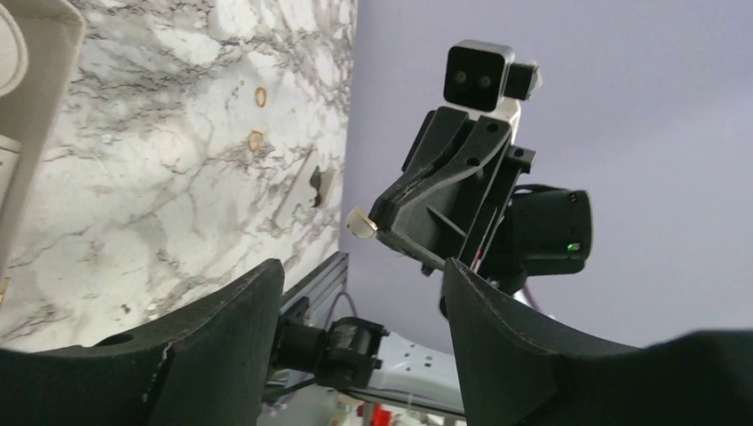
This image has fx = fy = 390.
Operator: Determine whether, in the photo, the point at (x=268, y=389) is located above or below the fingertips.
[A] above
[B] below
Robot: [B]
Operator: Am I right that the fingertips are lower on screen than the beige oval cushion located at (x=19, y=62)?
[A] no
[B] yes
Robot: [B]
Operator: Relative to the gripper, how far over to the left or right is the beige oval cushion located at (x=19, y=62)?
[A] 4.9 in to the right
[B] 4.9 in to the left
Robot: [B]
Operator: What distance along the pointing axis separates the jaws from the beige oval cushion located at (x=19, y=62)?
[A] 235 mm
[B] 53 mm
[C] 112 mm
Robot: [B]
